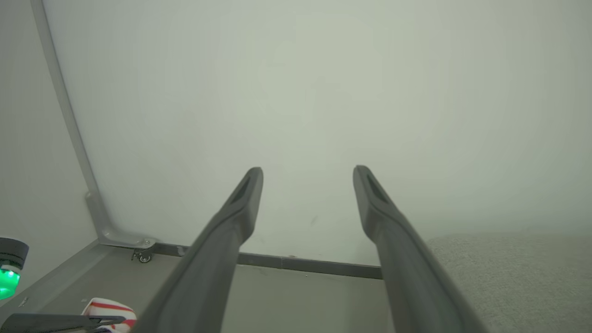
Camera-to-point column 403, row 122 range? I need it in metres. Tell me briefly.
About 0.54m from the camera.
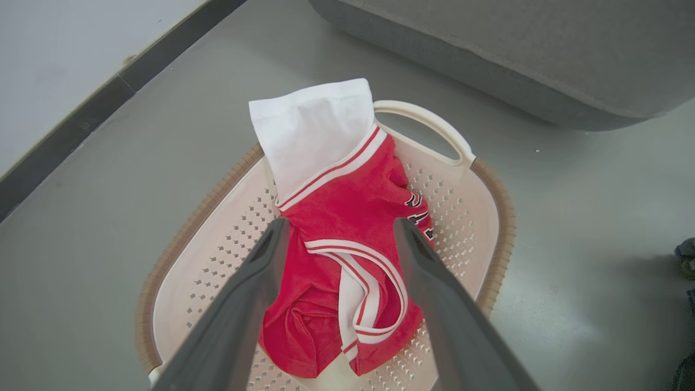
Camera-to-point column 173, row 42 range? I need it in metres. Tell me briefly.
About 0.53m from the camera.
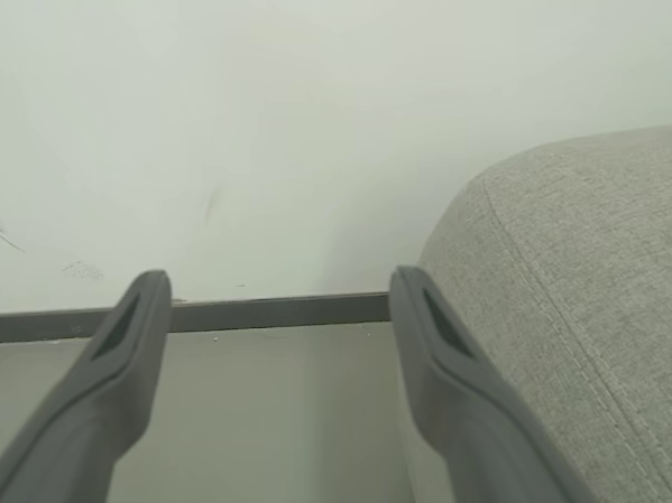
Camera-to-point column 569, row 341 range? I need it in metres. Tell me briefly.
About 0.25m from the camera.
